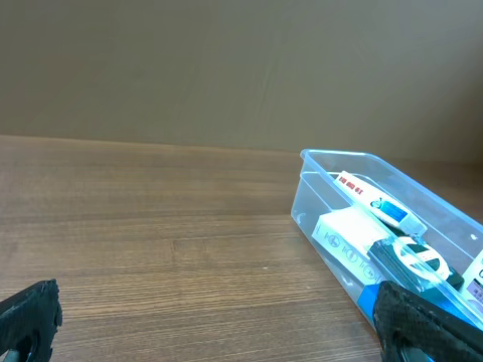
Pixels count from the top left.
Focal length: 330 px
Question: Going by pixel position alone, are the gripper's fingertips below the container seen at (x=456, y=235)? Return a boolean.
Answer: true

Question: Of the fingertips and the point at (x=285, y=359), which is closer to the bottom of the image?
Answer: the point at (x=285, y=359)

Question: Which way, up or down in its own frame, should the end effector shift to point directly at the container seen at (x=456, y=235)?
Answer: down

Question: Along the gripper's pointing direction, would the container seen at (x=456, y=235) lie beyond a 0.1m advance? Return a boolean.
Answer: true

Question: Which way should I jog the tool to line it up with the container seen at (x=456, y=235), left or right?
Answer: right

